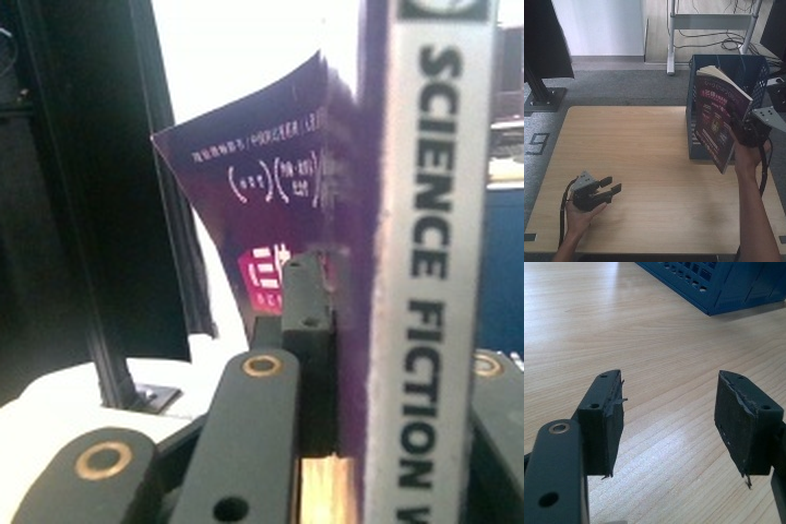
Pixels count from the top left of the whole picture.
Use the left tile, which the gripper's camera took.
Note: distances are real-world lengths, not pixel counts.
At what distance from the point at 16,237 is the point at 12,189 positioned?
0.477 feet

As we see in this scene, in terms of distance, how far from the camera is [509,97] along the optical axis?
157.1 centimetres

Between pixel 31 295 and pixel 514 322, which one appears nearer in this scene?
pixel 514 322

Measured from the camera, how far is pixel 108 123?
147.3 centimetres

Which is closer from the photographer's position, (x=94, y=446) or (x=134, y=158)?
(x=94, y=446)

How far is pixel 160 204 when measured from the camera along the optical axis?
151.2 centimetres

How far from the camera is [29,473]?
1.791 ft

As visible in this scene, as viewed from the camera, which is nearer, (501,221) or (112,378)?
(501,221)

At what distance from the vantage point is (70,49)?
1435mm

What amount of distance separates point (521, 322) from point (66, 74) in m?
1.48

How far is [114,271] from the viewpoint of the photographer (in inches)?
63.95

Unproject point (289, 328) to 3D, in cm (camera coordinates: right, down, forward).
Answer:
(0.5, 1.1, 8.1)

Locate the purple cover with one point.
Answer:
[271,186]

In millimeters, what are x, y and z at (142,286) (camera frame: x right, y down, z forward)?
(-391, 83, 1617)

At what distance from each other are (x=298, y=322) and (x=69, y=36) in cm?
160.2

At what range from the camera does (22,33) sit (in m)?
1.37

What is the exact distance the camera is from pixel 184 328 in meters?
1.63

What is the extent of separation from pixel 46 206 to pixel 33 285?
25.3cm
